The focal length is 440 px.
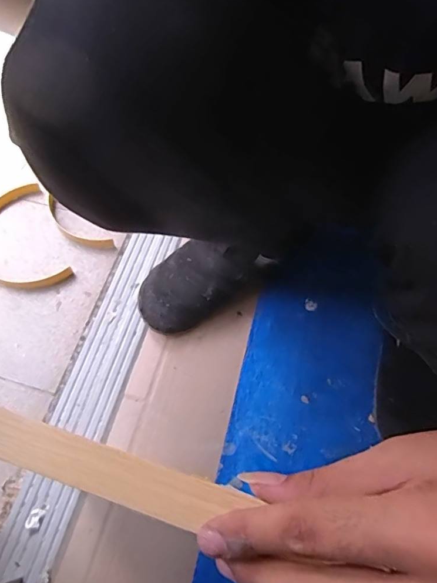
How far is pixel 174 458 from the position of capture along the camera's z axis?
541mm

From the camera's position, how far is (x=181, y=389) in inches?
23.02

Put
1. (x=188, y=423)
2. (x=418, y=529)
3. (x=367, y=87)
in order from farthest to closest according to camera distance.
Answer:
(x=188, y=423) → (x=367, y=87) → (x=418, y=529)

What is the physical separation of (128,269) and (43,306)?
141 mm

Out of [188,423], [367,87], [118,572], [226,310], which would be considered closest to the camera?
[367,87]

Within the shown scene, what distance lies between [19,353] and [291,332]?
39.4 cm

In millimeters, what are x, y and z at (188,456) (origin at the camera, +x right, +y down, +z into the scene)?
(-37, 205, 542)

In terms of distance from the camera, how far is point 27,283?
0.672 m

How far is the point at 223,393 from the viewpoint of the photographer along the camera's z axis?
22.82 inches

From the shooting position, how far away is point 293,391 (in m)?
0.576

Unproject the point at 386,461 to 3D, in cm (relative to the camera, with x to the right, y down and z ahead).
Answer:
(6.9, 7.0, 18.3)

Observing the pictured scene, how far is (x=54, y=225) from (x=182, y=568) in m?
0.539

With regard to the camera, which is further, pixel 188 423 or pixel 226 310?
pixel 226 310

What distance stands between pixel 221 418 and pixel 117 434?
13.3cm

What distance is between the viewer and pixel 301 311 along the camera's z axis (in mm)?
623

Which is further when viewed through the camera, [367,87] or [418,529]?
[367,87]

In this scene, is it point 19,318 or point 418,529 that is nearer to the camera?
point 418,529

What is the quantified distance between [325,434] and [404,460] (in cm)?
39.4

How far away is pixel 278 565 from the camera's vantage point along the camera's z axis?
0.173m

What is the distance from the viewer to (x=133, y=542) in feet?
1.634

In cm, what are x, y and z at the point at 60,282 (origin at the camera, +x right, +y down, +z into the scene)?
(-24.7, -1.3, 67.9)

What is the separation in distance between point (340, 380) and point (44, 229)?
1.711 feet

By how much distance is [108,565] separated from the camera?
1.599 ft
